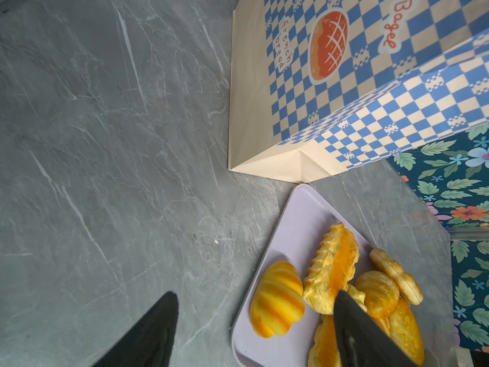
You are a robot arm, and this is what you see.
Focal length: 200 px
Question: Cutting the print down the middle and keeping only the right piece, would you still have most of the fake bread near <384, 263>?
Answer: yes

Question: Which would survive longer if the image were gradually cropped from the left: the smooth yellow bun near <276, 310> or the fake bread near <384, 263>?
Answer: the fake bread

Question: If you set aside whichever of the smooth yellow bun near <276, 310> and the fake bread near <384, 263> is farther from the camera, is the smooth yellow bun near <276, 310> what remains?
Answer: yes

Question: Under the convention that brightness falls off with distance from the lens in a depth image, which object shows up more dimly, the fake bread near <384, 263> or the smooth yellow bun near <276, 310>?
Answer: the fake bread

